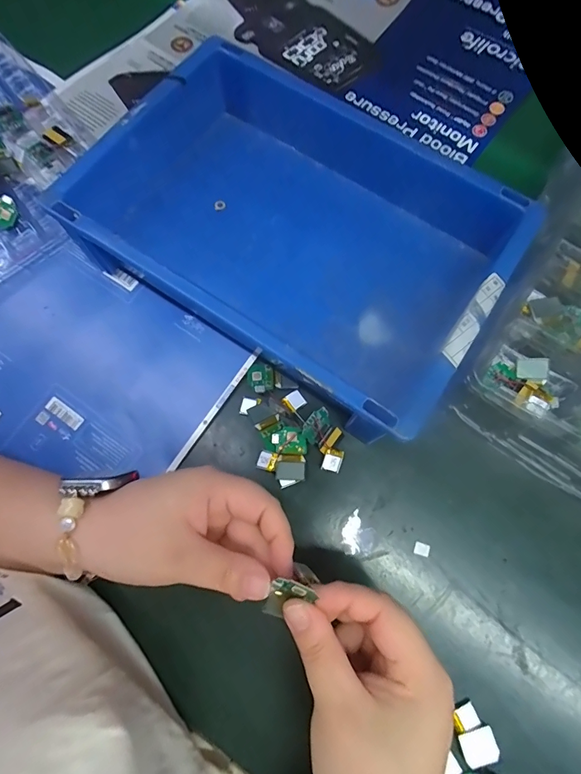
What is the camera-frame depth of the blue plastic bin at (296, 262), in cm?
31.2
